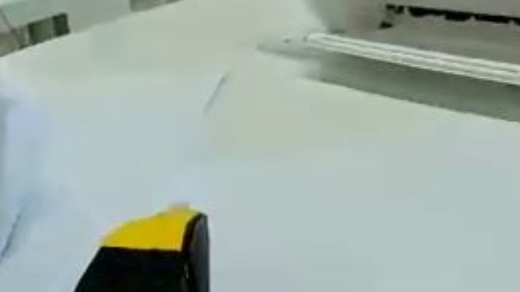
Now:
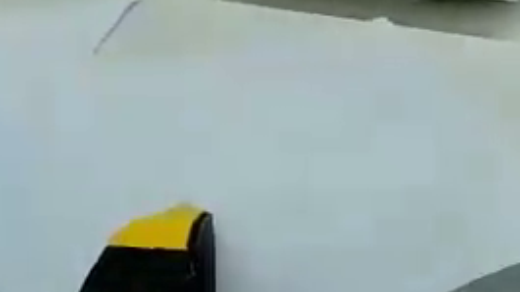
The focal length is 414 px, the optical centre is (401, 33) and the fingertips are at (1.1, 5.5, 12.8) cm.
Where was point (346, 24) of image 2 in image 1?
[436, 115]
